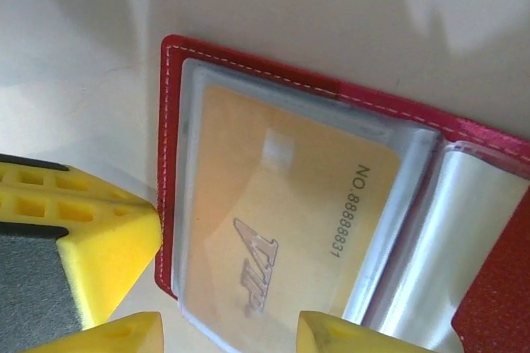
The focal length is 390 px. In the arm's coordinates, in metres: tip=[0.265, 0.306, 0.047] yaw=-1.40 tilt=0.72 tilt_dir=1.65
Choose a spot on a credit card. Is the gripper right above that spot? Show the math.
Credit card: at (282, 216)
Going straight down, the gripper lands at: (287, 285)
Offset right in the image ≈ -0.003 m
Offset up in the image ≈ 0.020 m
Image right, in the arm's axes = (cos(yaw), sin(yaw)) = (cos(-1.40), sin(-1.40)) = (0.170, -0.985)
Image up, in the arm's axes = (-sin(yaw), cos(yaw)) = (0.985, 0.170)
Move = offset right * image right + offset up * image up = -0.003 * (0.170, -0.985) + 0.020 * (0.985, 0.170) = (0.019, 0.006) m
Goal = tip + move = (0.265, 0.306) + (0.019, 0.006) = (0.284, 0.312) m
Length of the move = sqrt(0.019^2 + 0.006^2) = 0.01992 m
Lined up (within 0.02 m)? 0.01992 < 0.02, so yes
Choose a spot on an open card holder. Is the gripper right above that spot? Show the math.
Open card holder: at (169, 170)
Going straight down, the gripper lands at: (287, 285)
Offset right in the image ≈ -0.052 m
Offset up in the image ≈ 0.020 m
Image right, in the arm's axes = (cos(yaw), sin(yaw)) = (cos(-1.40), sin(-1.40)) = (0.170, -0.985)
Image up, in the arm's axes = (-sin(yaw), cos(yaw)) = (0.985, 0.170)
Move = offset right * image right + offset up * image up = -0.052 * (0.170, -0.985) + 0.020 * (0.985, 0.170) = (0.011, 0.055) m
Goal = tip + move = (0.265, 0.306) + (0.011, 0.055) = (0.276, 0.361) m
Length of the move = sqrt(0.011^2 + 0.055^2) = 0.056 m
Lined up (within 0.02 m)? 0.056 >= 0.02, so no
